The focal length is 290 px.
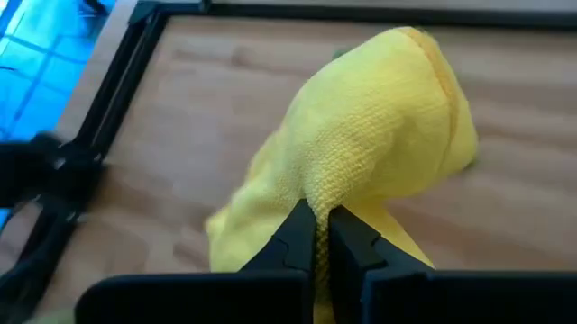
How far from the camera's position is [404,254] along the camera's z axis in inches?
2.57

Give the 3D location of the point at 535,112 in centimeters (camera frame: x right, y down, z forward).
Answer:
(27.0, -5.6, 32.3)

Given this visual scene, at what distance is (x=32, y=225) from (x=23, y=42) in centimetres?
252.2

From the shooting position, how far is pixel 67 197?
18.98 inches

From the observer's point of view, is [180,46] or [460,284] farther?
[180,46]

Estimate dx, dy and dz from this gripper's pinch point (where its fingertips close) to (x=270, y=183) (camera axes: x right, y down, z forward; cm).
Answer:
(-2.0, -1.0, 0.8)

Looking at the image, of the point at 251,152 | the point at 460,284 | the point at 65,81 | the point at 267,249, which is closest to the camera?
the point at 460,284

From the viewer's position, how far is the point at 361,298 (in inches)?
2.37

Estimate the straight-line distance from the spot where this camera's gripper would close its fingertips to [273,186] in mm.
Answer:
22

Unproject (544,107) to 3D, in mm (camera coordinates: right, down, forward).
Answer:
(278, -61, 321)

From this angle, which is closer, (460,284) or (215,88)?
(460,284)

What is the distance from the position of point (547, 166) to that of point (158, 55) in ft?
2.041

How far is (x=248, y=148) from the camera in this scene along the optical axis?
0.434 metres

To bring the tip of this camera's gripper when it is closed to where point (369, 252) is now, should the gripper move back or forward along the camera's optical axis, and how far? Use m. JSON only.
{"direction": "back", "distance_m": 0.043}

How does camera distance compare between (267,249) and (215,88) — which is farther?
(215,88)

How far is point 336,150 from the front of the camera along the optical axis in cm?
10.1

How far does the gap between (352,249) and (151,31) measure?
2.080ft

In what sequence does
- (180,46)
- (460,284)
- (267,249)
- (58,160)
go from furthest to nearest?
(180,46)
(58,160)
(267,249)
(460,284)

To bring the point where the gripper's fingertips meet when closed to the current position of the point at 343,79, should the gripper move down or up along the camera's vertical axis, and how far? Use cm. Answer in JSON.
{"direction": "up", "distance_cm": 5.1}

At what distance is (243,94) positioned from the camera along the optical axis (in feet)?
1.520

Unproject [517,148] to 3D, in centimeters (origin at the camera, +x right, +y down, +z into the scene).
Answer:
(24.6, -1.6, 32.0)

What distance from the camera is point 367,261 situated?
2.46 inches

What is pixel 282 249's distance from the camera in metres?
0.067

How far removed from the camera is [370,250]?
0.220ft

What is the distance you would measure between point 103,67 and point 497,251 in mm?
712

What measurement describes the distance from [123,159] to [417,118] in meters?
0.532

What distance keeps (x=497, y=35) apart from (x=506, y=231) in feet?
0.783
